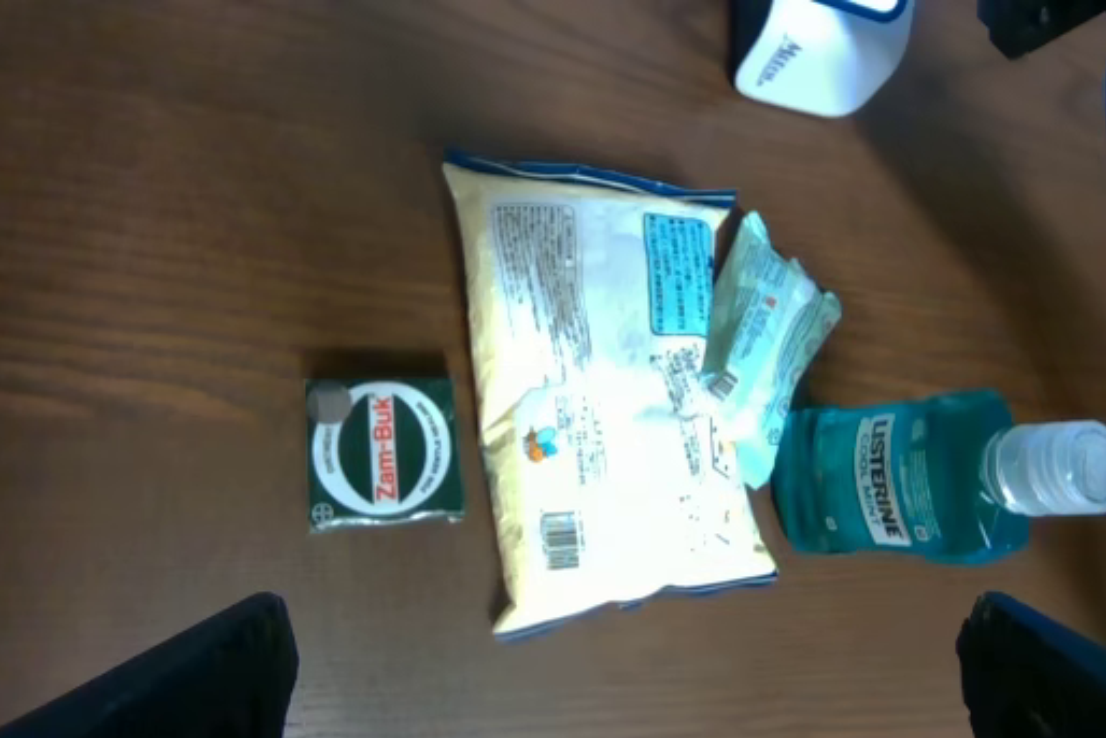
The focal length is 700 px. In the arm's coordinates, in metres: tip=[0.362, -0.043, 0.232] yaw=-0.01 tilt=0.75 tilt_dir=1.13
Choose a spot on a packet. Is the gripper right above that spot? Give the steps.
Packet: pixel (775, 315)
Spot straight below the gripper: (425, 564)
Gap right in the image: about 0.163 m
Gap up in the image: about 0.126 m
Image right, in the arm's axes = (cos(yaw), sin(yaw)) = (cos(-0.01), sin(-0.01)) = (1.000, -0.010)
Image up, in the arm's axes = (-sin(yaw), cos(yaw)) = (0.010, 1.000)
Move = gap right * image right + gap up * image up = 0.163 * (1.000, -0.010) + 0.126 * (0.010, 1.000) = (0.164, 0.124) m
Goal = tip + move = (0.362, -0.043) + (0.164, 0.124) = (0.526, 0.081) m
Distance to move = sqrt(0.164^2 + 0.124^2) = 0.206 m
Lined up (within 0.02 m)? 0.206 >= 0.02, so no
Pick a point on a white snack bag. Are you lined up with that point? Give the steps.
White snack bag: pixel (588, 239)
Spot straight below the gripper: (425, 564)
Gap right in the image: about 0.051 m
Gap up in the image: about 0.136 m
Image right, in the arm's axes = (cos(yaw), sin(yaw)) = (cos(-0.01), sin(-0.01)) = (1.000, -0.010)
Image up, in the arm's axes = (-sin(yaw), cos(yaw)) = (0.010, 1.000)
Move = gap right * image right + gap up * image up = 0.051 * (1.000, -0.010) + 0.136 * (0.010, 1.000) = (0.052, 0.135) m
Goal = tip + move = (0.362, -0.043) + (0.052, 0.135) = (0.414, 0.092) m
Distance to move = sqrt(0.052^2 + 0.135^2) = 0.145 m
Lined up (within 0.02 m)? 0.145 >= 0.02, so no
